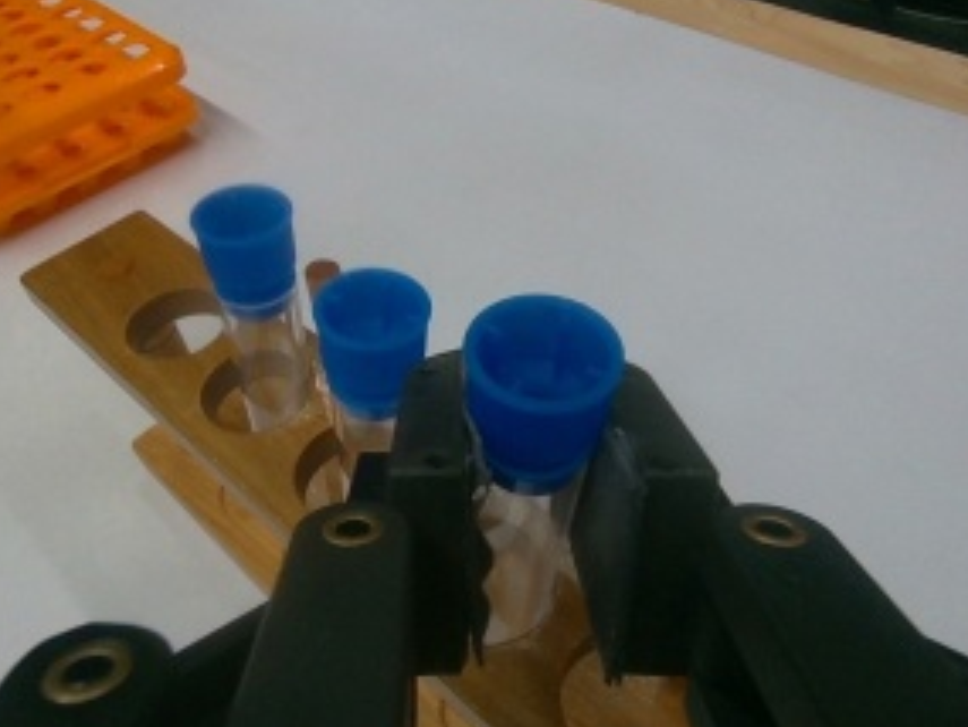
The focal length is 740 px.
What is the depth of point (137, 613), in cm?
20.9
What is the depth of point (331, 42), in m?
0.431
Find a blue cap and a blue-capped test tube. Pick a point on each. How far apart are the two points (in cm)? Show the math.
Blue cap: at (371, 304), depth: about 8.9 cm
Blue-capped test tube: at (239, 219), depth: about 12.3 cm
Offset in the image plane: about 3.1 cm
Depth offset = 12.3 - 8.9 = 3.4 cm
Straight-line distance = sqrt(offset in the image plane^2 + depth offset^2) = sqrt(3.1^2 + 3.4^2) = 4.6 cm
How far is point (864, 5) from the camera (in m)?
1.711
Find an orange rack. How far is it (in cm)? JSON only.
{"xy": [59, 103], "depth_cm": 31.1}
